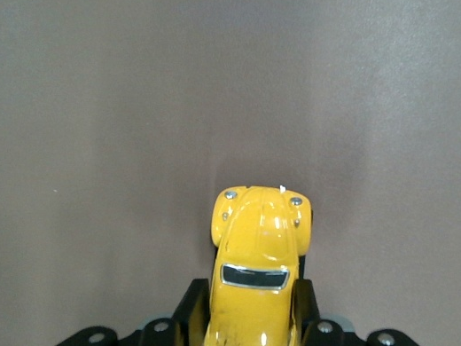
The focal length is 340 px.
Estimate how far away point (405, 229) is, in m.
0.167
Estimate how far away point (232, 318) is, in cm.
13.8
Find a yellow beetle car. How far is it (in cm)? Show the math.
Location: (260, 222)
Endpoints: (212, 283), (291, 289)
Size in pixels = sqrt((291 - 212)**2 + (289 - 283)**2) = 79 px
Real size ~ 3.3 cm
Distance from the camera = focal length * real size / size in pixels = 340 * 3.3 / 79 = 14.2 cm
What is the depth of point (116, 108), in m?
0.174
